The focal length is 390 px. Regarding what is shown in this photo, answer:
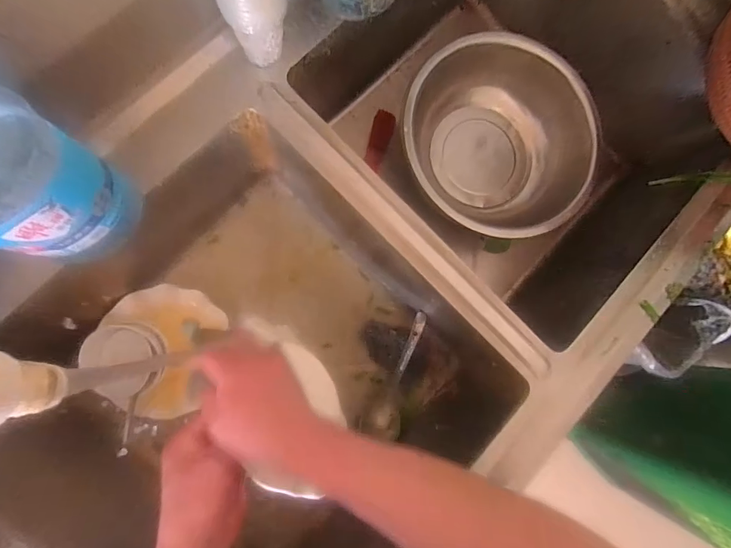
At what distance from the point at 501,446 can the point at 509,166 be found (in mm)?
509

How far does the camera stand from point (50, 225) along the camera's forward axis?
32.0 cm

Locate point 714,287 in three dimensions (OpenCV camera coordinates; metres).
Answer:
(0.818, 0.031, 0.904)

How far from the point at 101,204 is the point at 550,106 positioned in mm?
705

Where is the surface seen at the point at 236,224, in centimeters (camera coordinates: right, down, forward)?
(-22.3, -8.6, 66.6)

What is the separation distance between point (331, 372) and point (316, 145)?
0.398 m

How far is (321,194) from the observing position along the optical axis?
684 millimetres

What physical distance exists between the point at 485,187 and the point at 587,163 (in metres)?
0.170

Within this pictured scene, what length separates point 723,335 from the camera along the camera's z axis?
890mm

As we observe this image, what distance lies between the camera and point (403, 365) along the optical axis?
26.35 inches

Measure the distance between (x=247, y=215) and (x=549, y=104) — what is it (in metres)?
0.572

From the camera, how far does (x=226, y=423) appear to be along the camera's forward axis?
13.08 inches

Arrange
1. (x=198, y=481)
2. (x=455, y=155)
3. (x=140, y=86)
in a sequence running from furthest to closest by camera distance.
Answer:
1. (x=455, y=155)
2. (x=140, y=86)
3. (x=198, y=481)

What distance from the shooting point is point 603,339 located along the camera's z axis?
1.678 feet

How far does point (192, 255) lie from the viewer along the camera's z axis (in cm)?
64.7

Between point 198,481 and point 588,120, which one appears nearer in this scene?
point 198,481

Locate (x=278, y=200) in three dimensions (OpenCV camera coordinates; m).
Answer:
(-0.153, -0.128, 0.675)

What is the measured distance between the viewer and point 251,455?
0.329 meters

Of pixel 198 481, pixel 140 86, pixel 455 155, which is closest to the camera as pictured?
pixel 198 481

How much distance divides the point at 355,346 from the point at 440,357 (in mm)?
158

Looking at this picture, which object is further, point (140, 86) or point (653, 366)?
point (653, 366)

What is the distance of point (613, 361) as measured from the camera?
1.637 ft
